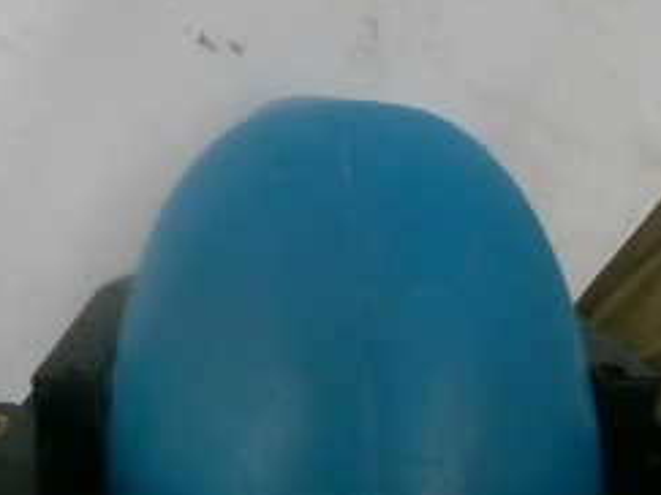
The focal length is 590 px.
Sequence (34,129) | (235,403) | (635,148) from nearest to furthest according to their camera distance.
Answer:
(235,403) < (34,129) < (635,148)

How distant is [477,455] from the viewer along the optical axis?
67mm

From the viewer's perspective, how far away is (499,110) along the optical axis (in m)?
0.21

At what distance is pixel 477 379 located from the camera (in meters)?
0.07

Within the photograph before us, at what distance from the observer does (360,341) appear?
0.235 ft

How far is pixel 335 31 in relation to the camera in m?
0.20

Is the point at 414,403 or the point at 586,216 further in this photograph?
the point at 586,216

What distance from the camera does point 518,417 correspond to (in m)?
0.07

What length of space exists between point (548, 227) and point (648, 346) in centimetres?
18.8

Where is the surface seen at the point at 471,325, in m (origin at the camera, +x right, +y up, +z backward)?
(0.017, -0.010, -0.076)

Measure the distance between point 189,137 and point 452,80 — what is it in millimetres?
93

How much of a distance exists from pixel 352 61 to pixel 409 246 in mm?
140

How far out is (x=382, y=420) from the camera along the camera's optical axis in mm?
67

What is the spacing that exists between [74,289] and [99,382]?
152mm

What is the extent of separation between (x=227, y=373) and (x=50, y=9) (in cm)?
17.6

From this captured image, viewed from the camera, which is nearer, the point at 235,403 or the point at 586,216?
the point at 235,403

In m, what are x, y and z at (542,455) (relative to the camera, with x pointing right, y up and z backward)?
(0.024, -0.024, -0.070)

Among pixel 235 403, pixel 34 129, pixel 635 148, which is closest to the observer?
pixel 235 403

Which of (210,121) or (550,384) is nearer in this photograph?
(550,384)

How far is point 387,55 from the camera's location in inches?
8.13

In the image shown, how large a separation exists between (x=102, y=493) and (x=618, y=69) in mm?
209

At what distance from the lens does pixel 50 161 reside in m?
0.20

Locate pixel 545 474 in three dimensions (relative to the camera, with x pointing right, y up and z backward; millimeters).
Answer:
(24, -26, -69)
